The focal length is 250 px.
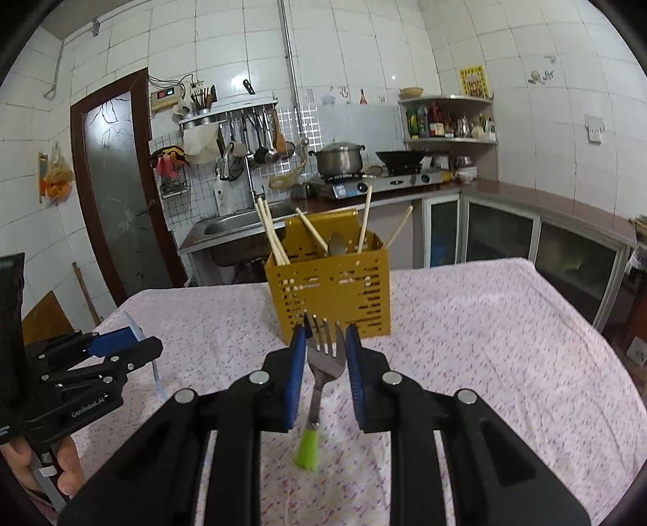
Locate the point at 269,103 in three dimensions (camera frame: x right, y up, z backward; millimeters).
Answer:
(-323, 946, -1207)

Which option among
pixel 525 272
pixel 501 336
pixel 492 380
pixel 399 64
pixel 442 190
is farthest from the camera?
pixel 399 64

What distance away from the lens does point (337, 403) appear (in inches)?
9.72

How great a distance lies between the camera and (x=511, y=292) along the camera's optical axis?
1.162ft

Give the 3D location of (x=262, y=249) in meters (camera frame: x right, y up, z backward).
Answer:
(-0.278, 0.070, -1.096)

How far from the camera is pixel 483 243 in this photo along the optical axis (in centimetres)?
128.4

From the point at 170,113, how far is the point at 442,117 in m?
1.871

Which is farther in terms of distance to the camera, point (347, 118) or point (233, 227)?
point (347, 118)

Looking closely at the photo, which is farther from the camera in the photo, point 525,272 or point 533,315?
point 525,272

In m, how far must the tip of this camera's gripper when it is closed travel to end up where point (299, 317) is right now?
0.205

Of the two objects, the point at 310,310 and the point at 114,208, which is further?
the point at 114,208

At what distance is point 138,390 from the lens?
0.268 metres

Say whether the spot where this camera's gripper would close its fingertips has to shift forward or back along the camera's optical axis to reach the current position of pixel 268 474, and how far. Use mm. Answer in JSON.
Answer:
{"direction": "forward", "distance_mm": 43}

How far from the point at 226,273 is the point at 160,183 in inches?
29.30

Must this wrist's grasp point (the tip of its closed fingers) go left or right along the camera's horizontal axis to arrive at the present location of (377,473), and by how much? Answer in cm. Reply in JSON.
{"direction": "right", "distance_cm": 4.7}

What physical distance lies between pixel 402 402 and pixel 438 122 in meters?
1.935

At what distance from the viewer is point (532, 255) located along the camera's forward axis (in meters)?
0.934

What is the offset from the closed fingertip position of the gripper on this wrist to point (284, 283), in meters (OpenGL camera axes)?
(-0.051, 0.014, -0.177)

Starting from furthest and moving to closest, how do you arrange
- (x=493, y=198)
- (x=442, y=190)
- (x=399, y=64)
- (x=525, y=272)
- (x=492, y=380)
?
(x=399, y=64), (x=442, y=190), (x=493, y=198), (x=525, y=272), (x=492, y=380)

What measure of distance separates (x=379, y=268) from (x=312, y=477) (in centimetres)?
24.7

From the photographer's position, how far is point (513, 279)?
38.6 cm

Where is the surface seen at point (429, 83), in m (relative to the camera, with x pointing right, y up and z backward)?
(0.908, 1.567, -1.585)

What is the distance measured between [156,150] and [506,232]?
2.084 meters

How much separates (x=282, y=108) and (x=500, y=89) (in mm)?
1586

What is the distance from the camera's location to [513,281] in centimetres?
37.9

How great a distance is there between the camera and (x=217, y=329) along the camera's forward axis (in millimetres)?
397

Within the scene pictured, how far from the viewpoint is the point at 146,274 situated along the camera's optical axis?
1.401 metres
